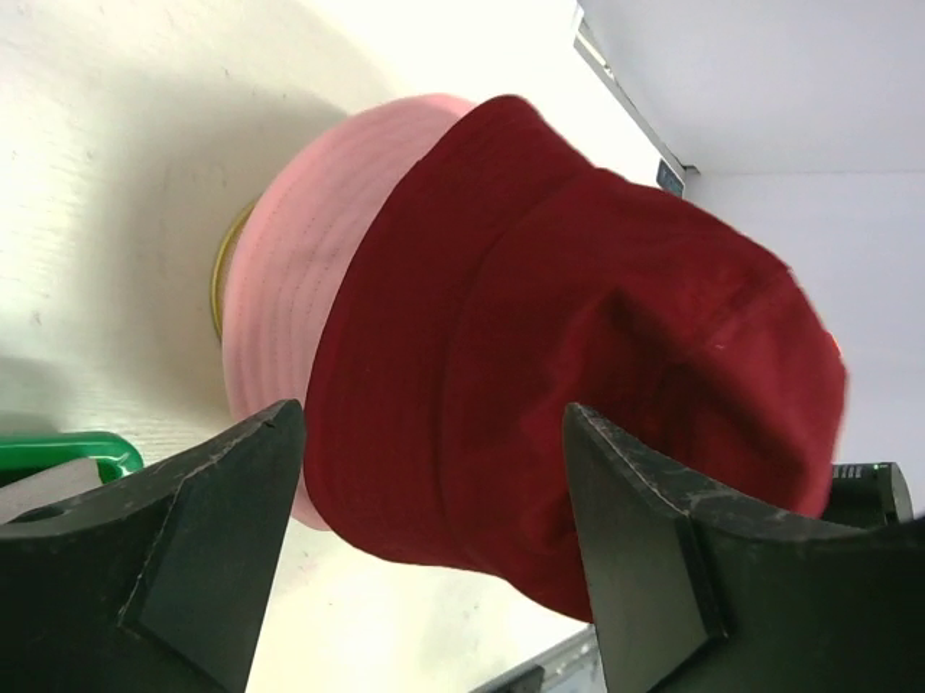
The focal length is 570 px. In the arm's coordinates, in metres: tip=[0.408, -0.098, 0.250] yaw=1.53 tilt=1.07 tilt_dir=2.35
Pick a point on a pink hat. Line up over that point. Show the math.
Pink hat: pixel (304, 231)
Going straight down, the gripper lands at: (101, 334)
Error right in the picture ≈ 0.033 m
Error up in the picture ≈ 0.050 m
Picture right, in the arm's axes = (cos(yaw), sin(yaw)) = (cos(1.53), sin(1.53)) = (0.041, 0.999)
Picture up, in the arm's axes = (-sin(yaw), cos(yaw)) = (-0.999, 0.041)
Move = error right × picture right + error up × picture up = 0.033 × (0.041, 0.999) + 0.050 × (-0.999, 0.041) = (-0.049, 0.035) m
Goal = tip + move = (0.408, -0.098) + (-0.049, 0.035) = (0.359, -0.063) m
Length of the move = √((-0.049)² + 0.035²) = 0.060 m
Lined up already (within 0.02 m)? 0.060 ≥ 0.02, so no
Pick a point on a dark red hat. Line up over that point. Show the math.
Dark red hat: pixel (522, 282)
Going straight down, the gripper lands at: (101, 334)
Error right in the picture ≈ 0.051 m
Error up in the picture ≈ 0.033 m
Picture right, in the arm's axes = (cos(yaw), sin(yaw)) = (cos(1.53), sin(1.53)) = (0.041, 0.999)
Picture up, in the arm's axes = (-sin(yaw), cos(yaw)) = (-0.999, 0.041)
Move = error right × picture right + error up × picture up = 0.051 × (0.041, 0.999) + 0.033 × (-0.999, 0.041) = (-0.031, 0.052) m
Goal = tip + move = (0.408, -0.098) + (-0.031, 0.052) = (0.377, -0.046) m
Length of the move = √((-0.031)² + 0.052²) = 0.061 m
Lined up already (within 0.02 m)? 0.061 ≥ 0.02, so no
